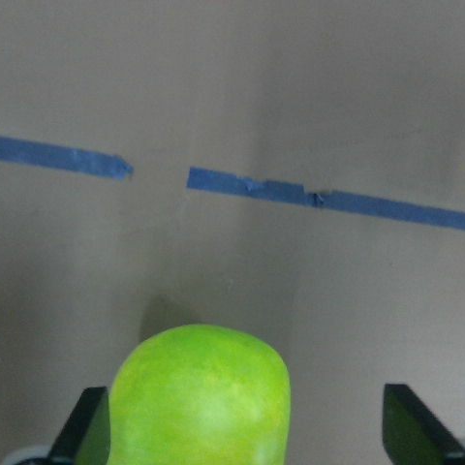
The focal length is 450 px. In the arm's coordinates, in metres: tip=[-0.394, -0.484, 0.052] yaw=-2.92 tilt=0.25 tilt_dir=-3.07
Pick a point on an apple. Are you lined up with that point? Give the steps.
Apple: pixel (200, 397)
Where the gripper would land: (236, 386)
Offset right in the image ≈ -0.014 m
Offset up in the image ≈ -0.002 m
Image right, in the arm's axes = (cos(yaw), sin(yaw)) = (cos(-2.92), sin(-2.92)) = (-0.976, -0.220)
Image up, in the arm's axes = (-sin(yaw), cos(yaw)) = (0.220, -0.976)
Move = offset right * image right + offset up * image up = -0.014 * (-0.976, -0.220) + (-0.002) * (0.220, -0.976) = (0.013, 0.005) m
Goal = tip + move = (-0.394, -0.484) + (0.013, 0.005) = (-0.381, -0.479) m
Distance to move = sqrt(0.013^2 + 0.005^2) = 0.014 m
Lined up (within 0.02 m)? 0.014 < 0.02, so yes
